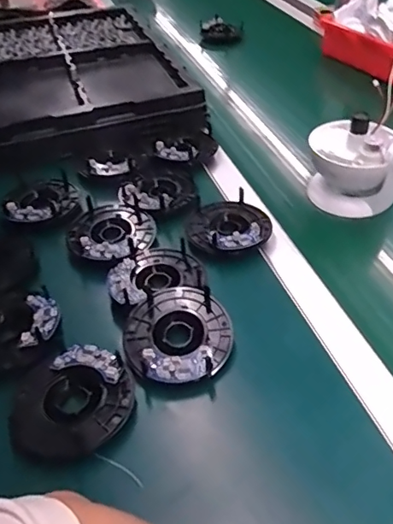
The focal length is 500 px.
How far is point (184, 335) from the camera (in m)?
0.474
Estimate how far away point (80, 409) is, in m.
0.417
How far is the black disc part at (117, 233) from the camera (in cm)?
60.0
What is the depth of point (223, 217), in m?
0.598
